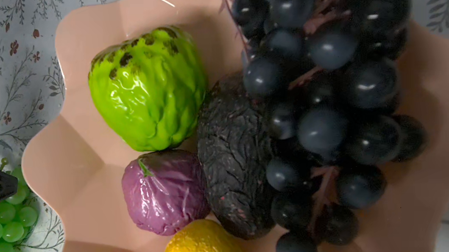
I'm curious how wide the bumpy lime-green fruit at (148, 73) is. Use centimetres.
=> Close to 6.6 centimetres.
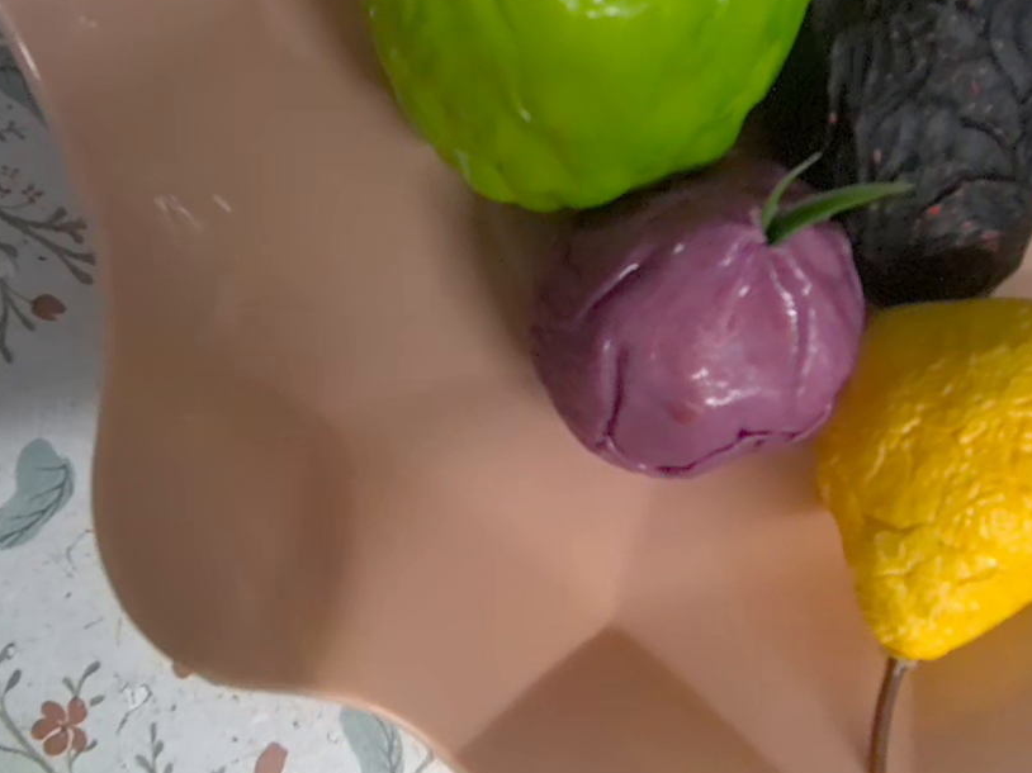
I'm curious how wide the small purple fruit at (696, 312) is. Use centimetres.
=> Close to 5.3 centimetres.
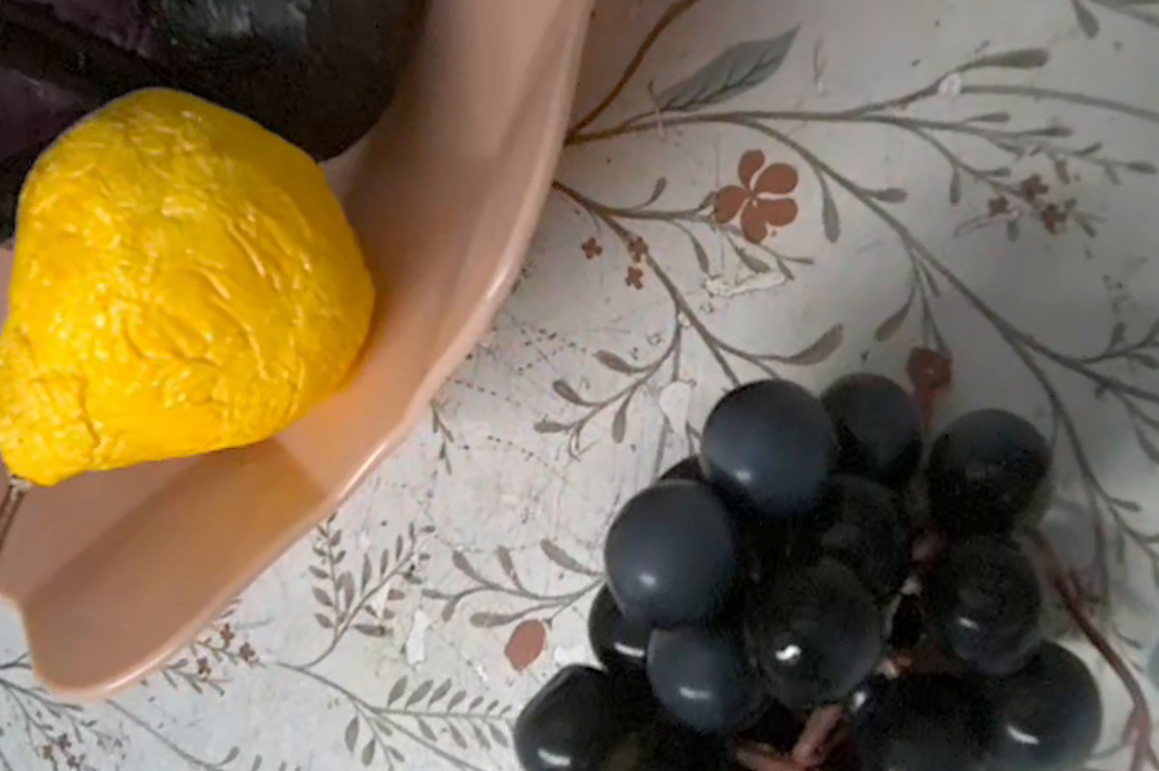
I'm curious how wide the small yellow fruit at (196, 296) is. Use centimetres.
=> Close to 5.1 centimetres.
